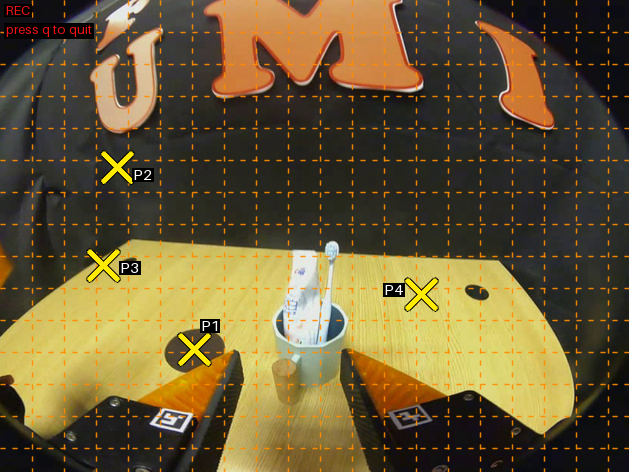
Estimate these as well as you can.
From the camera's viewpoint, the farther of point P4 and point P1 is point P4.
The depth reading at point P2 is 478 millimetres.
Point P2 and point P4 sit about 826 millimetres from each other.
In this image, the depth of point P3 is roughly 503 millimetres.
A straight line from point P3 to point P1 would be 490 millimetres long.
